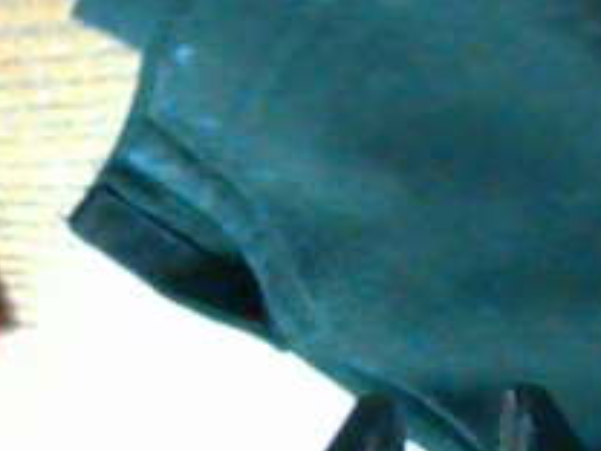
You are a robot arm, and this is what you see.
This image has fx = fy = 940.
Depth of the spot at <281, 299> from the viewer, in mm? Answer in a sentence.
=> From the viewpoint of this photo, the spot at <281, 299> is 175 mm away.
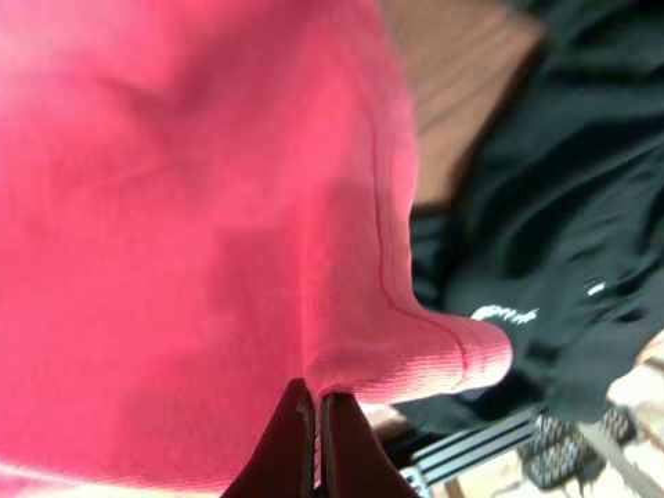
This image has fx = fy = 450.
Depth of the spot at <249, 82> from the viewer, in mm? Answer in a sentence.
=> From the viewpoint of this photo, the spot at <249, 82> is 194 mm away.
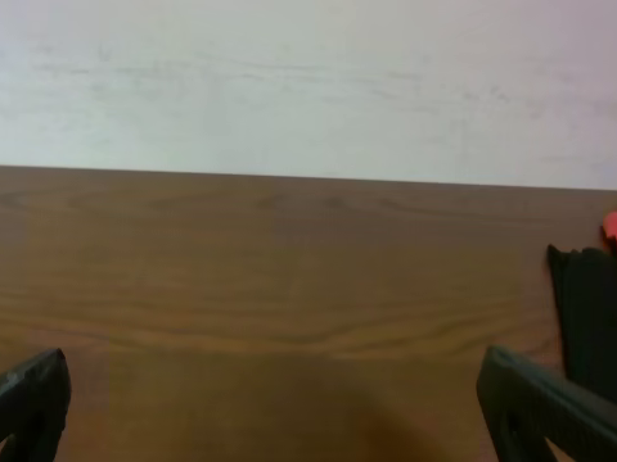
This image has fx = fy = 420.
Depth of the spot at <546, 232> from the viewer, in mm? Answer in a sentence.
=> From the viewpoint of this photo, the spot at <546, 232> is 534 mm away.
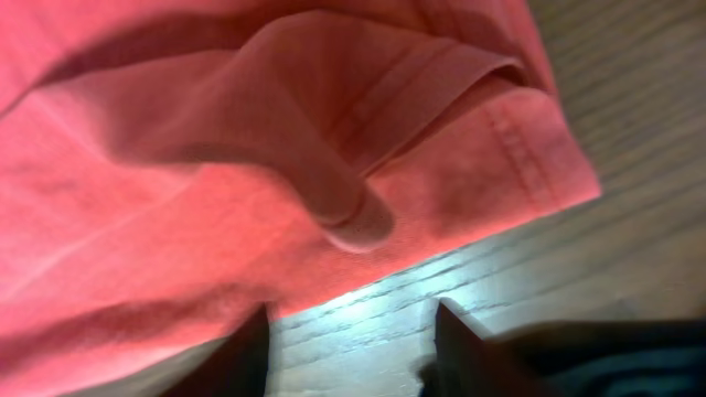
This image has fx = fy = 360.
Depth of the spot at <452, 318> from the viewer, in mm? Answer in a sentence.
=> From the viewpoint of this photo, the spot at <452, 318> is 79 mm away.
